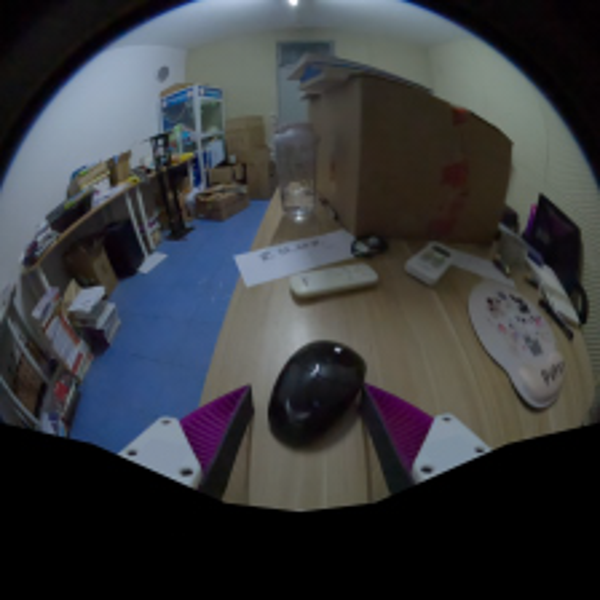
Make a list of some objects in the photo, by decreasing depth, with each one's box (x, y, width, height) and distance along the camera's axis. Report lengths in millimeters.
cardboard box: [246, 147, 30, 54]; 2688 mm
cardboard box: [209, 166, 27, 19]; 2514 mm
cardboard box: [225, 115, 40, 48]; 2415 mm
cardboard box: [196, 185, 53, 37]; 2226 mm
black computer mouse: [351, 236, 37, 21]; 383 mm
white paper sheet: [453, 249, 61, 38]; 372 mm
white paper sheet: [236, 230, 118, 57]; 370 mm
clear plastic bottle: [273, 123, 43, 99]; 368 mm
white remote control: [404, 241, 49, 43]; 326 mm
cardboard box: [308, 75, 204, 169]; 314 mm
white remote control: [289, 265, 89, 32]; 303 mm
black computer mouse: [268, 340, 99, 107]; 159 mm

